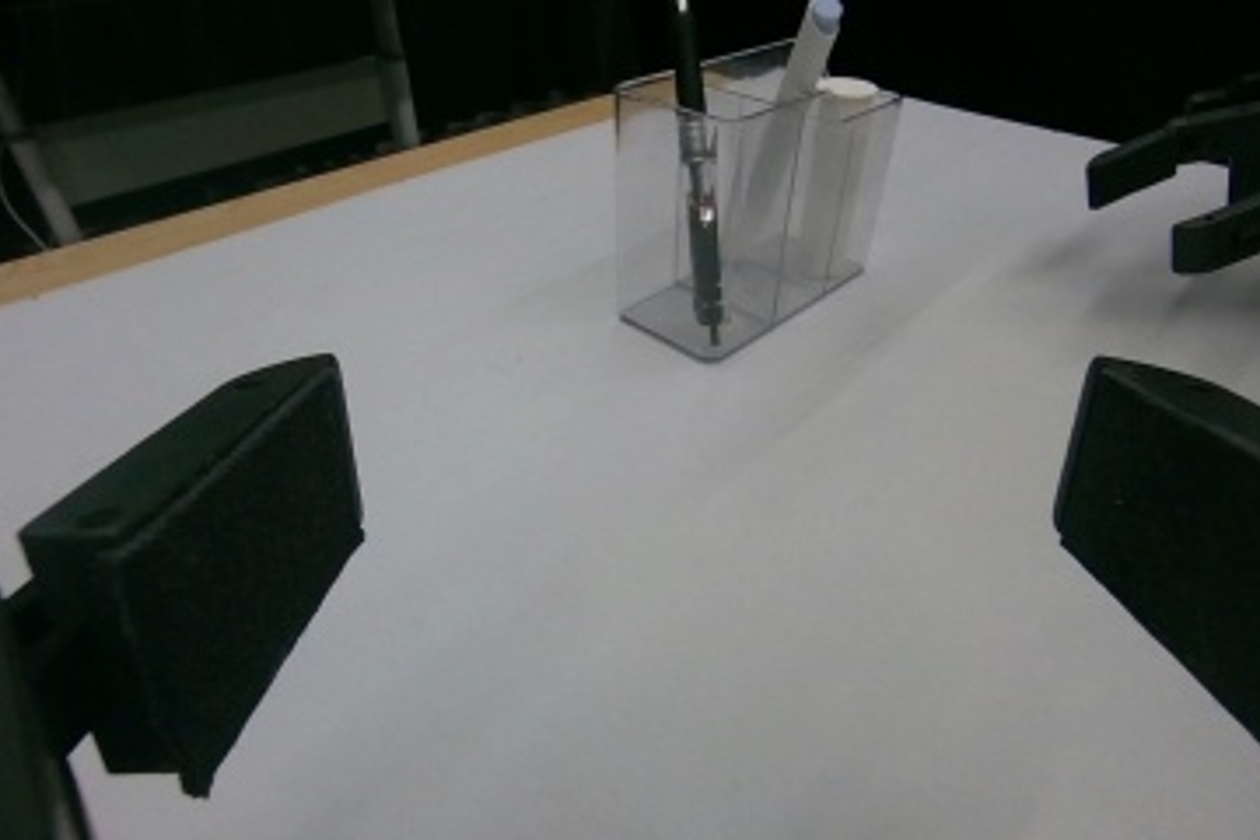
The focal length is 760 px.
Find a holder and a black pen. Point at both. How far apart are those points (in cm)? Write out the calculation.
Holder: at (803, 148), depth ≈ 29.4 cm
Black pen: at (698, 145), depth ≈ 27.1 cm
Gap across the image ≈ 4.3 cm
Depth gap = 29.4 − 27.1 = 2.3 cm
Straight-line distance = √(gap across the image² + depth gap²) = √(4.3² + 2.3²) = 4.9 cm
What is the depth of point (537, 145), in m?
0.534
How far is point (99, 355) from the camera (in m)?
0.325
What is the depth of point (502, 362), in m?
0.325
